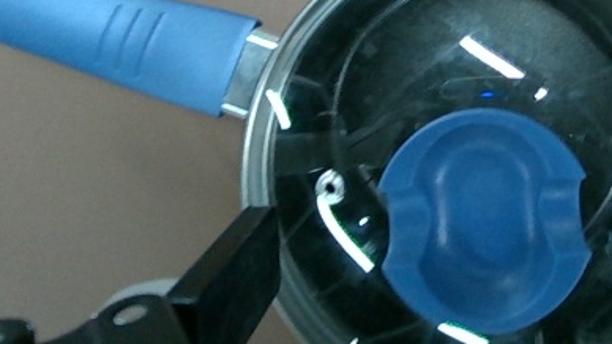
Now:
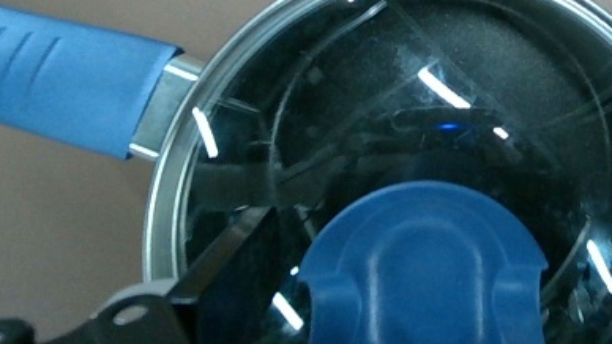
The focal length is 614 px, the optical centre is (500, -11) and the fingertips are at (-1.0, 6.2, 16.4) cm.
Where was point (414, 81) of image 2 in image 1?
[457, 49]
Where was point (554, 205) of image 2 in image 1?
[589, 153]
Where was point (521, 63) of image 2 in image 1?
[553, 31]
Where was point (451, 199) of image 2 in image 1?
[502, 123]
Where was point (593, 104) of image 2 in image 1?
out of view
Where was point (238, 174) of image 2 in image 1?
[309, 141]
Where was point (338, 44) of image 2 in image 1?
[388, 22]
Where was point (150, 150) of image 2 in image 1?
[240, 109]
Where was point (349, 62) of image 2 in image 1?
[399, 35]
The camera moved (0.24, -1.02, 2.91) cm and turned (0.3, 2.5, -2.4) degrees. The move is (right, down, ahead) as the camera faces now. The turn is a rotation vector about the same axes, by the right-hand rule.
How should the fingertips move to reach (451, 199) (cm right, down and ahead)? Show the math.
Match in image 1: (502, 123)
Lens distortion: small
Corrected for the turn = (502, 123) rotated by (-0.3, -2.5, 2.4) degrees = (469, 126)
Parallax in y = 126 − 199 = -73 px
Pixels from centre = 126 − (-11) = 137 px
Depth = (focal length × move down − pixels from centre × move ahead) ÷ parallax = (614 × (-1.02) − 137 × 2.91) ÷ (-73) = (-626.28 − 398.67) ÷ (-73) = -1024.95 ÷ (-73) = 14.0 cm
Right of the camera = (x − centre x) × depth ÷ focal length = (451 − 500) × 14.0 ÷ 614 = -1.1 cm
Down from the camera = (y − centre y) × depth ÷ focal length = (199 − (-11)) × 14.0 ÷ 614 = 4.8 cm
Offset = (right, down, depth) − fingertips = (-1.1, 4.8, 14.0) − (-1.0, 6.2, 16.4) = (-0.1, -1.4, -2.4) cm
Is that point where the fingertips would close? maybe
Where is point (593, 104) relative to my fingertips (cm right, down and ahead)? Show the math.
Match in image 1: out of view, so can't triangulate
Estimated depth ≈ 21.5 cm
Right of the camera = (x − centre x) × depth ÷ focal length = (593 − 500) × 21.5 ÷ 614 = 3.3 cm
Down from the camera = (y − centre y) × depth ÷ focal length = (104 − (-11)) × 21.5 ÷ 614 = 4.0 cm
Offset = (right, down, depth) − fingertips = (3.3, 4.0, 21.5) − (-1.0, 6.2, 16.4) = (4.3, -2.2, 5.1) cm
Is that point where the fingertips would close? no
